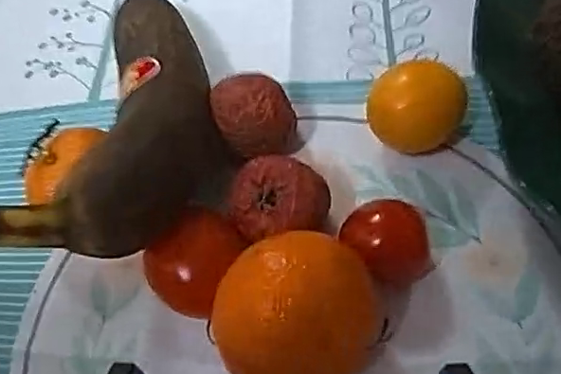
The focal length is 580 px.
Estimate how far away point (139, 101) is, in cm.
17.5
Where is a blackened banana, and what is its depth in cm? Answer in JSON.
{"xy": [155, 131], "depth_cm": 16.8}
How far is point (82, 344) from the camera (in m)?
0.188
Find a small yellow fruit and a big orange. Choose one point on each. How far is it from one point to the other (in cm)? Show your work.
Small yellow fruit: at (416, 104), depth ≈ 18.1 cm
Big orange: at (295, 312), depth ≈ 14.2 cm
Difference in the image plane ≈ 7.2 cm
Depth difference = 18.1 - 14.2 = 3.9 cm
Total distance = √(difference in the image plane² + depth difference²) = √(7.2² + 3.9²) = 8.2 cm
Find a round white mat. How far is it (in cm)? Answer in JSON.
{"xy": [534, 329], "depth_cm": 16.8}
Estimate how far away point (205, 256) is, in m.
0.168
